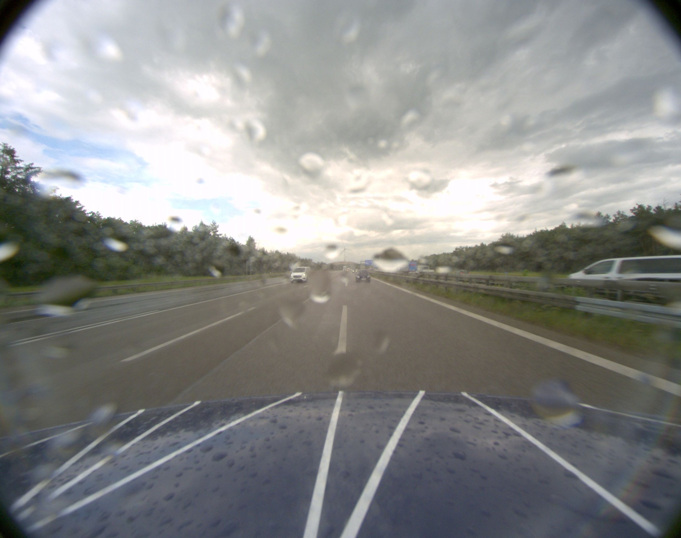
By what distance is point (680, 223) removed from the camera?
3839cm

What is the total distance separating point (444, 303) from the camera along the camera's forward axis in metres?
10.8

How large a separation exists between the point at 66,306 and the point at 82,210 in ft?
142

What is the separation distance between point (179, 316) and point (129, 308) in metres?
5.14

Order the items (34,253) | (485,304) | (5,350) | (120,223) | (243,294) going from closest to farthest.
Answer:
(5,350), (485,304), (243,294), (34,253), (120,223)

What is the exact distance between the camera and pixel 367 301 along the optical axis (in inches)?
472

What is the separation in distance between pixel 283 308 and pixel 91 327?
20.5 ft

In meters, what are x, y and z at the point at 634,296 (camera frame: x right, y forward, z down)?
(5.49, 4.48, 0.46)

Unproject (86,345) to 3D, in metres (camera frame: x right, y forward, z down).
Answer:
(-6.29, 5.88, 1.81)

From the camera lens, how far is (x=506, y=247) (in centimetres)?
7738

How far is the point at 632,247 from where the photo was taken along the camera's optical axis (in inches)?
1600

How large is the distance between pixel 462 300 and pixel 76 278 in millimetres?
38701

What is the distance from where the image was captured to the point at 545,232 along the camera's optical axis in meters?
70.3

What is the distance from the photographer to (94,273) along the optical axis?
27.6 m

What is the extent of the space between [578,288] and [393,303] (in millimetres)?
6410

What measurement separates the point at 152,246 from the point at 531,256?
94.4 m

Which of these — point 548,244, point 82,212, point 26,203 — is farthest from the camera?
point 548,244

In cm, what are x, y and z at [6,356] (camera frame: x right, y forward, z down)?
(-736, 524, 185)

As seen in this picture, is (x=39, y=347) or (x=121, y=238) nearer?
(x=39, y=347)

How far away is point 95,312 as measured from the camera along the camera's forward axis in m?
10.8

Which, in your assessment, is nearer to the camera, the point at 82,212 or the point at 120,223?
the point at 82,212

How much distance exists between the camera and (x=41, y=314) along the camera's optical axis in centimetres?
1086
